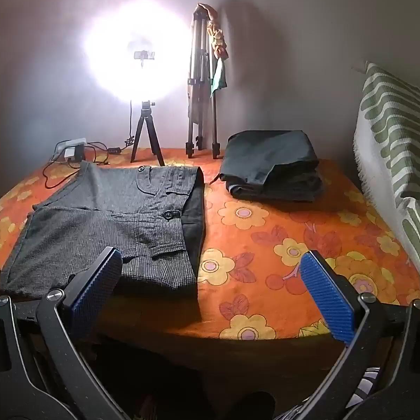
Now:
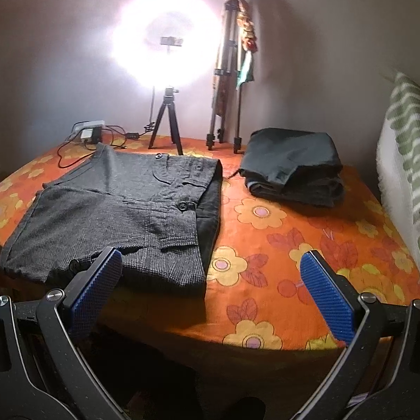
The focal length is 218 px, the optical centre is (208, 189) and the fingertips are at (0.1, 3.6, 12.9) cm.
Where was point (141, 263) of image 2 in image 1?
[135, 272]
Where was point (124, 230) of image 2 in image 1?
[115, 243]
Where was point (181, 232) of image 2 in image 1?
[169, 239]
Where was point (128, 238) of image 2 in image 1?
[120, 250]
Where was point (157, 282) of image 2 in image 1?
[150, 288]
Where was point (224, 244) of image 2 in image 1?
[211, 246]
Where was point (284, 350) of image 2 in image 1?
[278, 339]
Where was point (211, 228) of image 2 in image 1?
[197, 232]
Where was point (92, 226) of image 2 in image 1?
[86, 242]
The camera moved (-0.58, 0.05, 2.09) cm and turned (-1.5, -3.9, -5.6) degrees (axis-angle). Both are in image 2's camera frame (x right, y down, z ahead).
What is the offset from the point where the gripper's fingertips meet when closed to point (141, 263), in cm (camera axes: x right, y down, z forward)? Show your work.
In image 1: (135, 272)
Lens distortion: too large to triangulate
Estimated depth ≈ 25.1 cm
Right of the camera ≈ -8.4 cm
Down from the camera ≈ 9.2 cm
Offset = (right, down, depth) - fingertips = (-8.4, 9.2, 25.1) - (0.1, 3.6, 12.9) = (-8.5, 5.6, 12.2) cm
Between the fingers? no
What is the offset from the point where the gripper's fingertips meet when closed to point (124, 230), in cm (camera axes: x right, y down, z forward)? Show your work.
In image 1: (115, 243)
Lens distortion: too large to triangulate
Estimated depth ≈ 33.2 cm
Right of the camera ≈ -13.8 cm
Down from the camera ≈ 6.6 cm
Offset = (right, down, depth) - fingertips = (-13.8, 6.6, 33.2) - (0.1, 3.6, 12.9) = (-13.9, 3.0, 20.3) cm
Between the fingers? no
